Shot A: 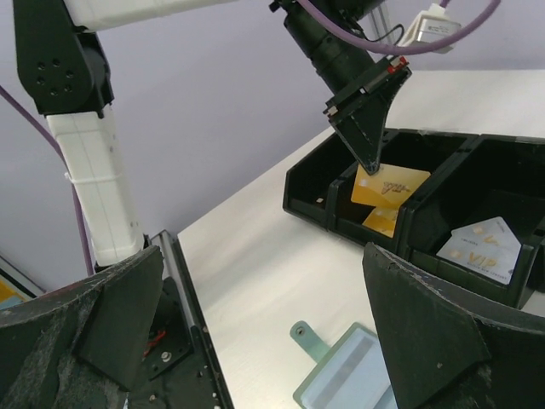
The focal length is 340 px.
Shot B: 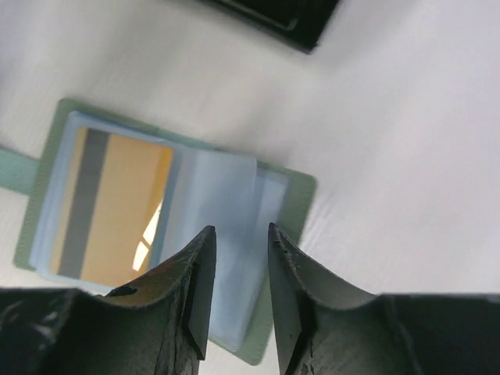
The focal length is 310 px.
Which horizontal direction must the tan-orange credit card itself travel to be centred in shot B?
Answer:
Right.
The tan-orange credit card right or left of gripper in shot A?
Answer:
Right.
